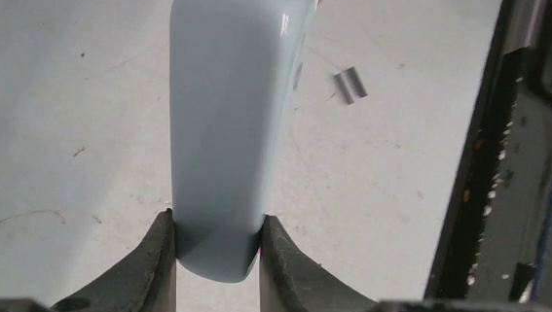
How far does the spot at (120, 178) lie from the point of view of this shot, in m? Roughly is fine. 0.22 metres
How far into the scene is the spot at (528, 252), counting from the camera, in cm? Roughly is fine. 34 centimetres
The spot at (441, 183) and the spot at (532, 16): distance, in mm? 176 millimetres
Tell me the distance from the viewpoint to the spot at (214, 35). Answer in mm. 86 millimetres
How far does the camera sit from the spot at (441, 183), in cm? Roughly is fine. 32 centimetres
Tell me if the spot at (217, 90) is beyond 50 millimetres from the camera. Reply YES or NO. YES
